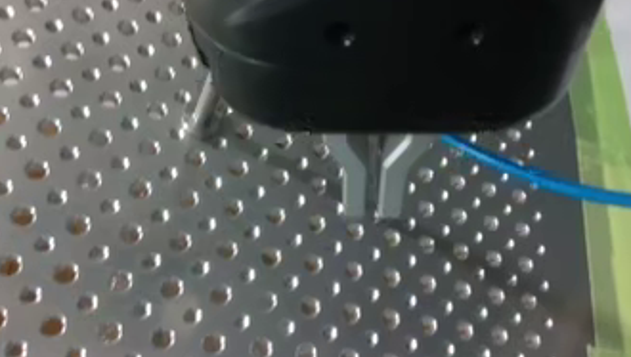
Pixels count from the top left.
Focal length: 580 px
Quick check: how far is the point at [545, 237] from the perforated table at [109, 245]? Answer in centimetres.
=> 22.7 centimeters.
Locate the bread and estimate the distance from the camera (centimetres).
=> No bread visible.
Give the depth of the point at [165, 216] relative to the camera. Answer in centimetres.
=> 24.9 centimeters.
